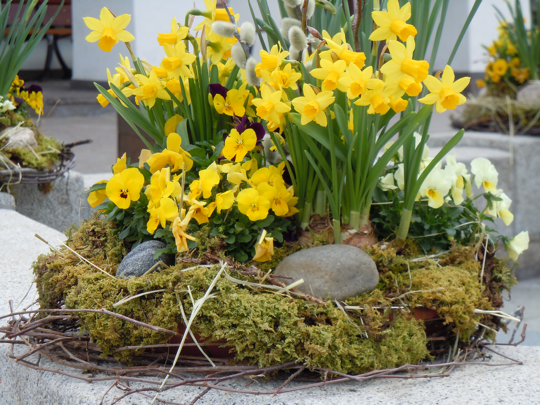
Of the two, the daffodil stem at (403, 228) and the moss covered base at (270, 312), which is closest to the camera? the moss covered base
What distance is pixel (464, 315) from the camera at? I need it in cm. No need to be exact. 75cm
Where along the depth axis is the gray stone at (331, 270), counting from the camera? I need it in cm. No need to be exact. 72cm
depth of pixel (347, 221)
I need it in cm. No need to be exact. 80cm
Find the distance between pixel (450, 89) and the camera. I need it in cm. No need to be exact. 70cm
